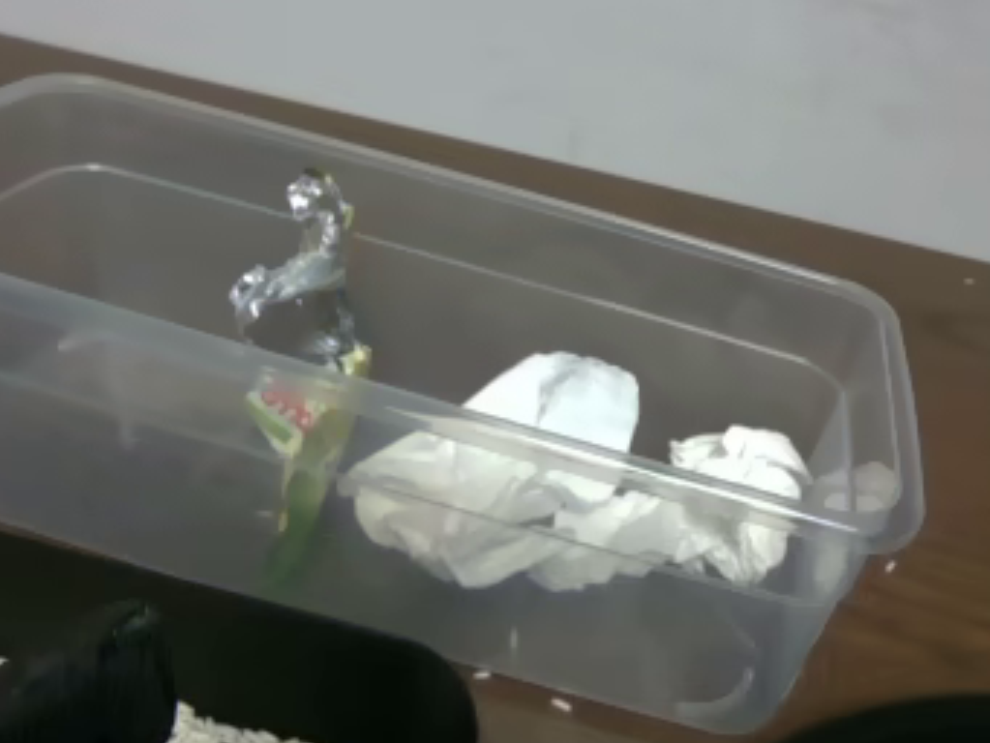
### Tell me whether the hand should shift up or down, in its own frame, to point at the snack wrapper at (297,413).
Move down.

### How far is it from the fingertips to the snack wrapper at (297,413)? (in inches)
That's about 6.3 inches.

